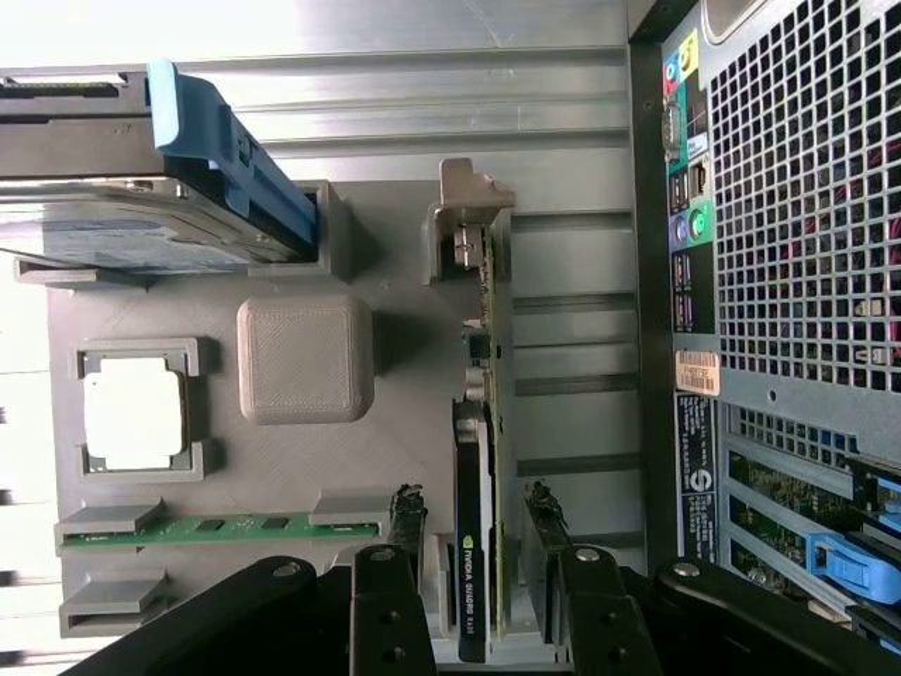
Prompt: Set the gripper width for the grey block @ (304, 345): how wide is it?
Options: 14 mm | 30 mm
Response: 30 mm

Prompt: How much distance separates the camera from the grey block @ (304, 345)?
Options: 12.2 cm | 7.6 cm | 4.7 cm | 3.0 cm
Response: 12.2 cm

